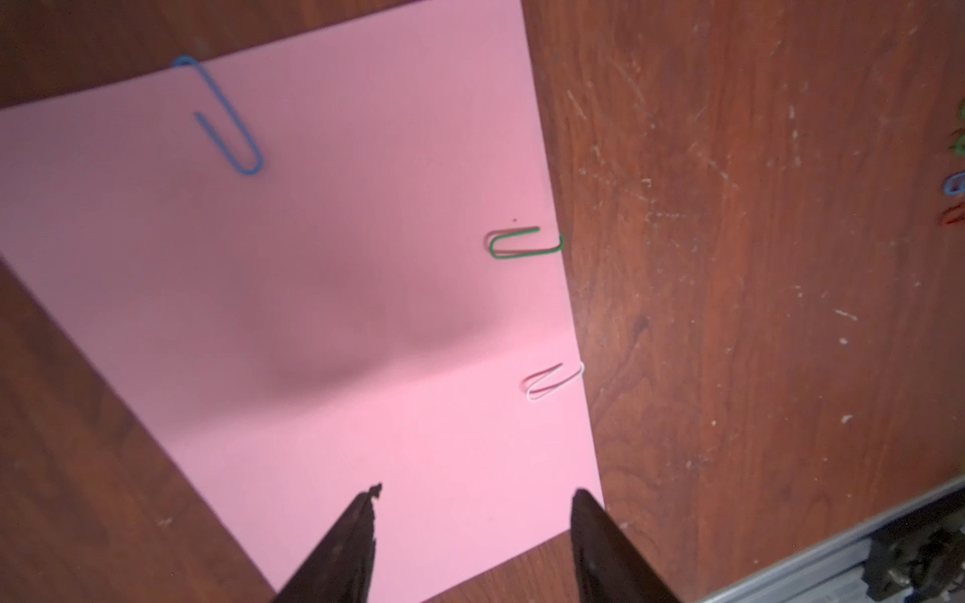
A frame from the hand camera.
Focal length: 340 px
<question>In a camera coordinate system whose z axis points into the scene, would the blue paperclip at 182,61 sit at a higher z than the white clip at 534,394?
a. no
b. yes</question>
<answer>a</answer>
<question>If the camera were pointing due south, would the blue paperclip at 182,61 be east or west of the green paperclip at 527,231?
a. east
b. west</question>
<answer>a</answer>
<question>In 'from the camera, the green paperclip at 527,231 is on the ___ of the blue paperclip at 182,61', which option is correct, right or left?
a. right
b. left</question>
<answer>a</answer>
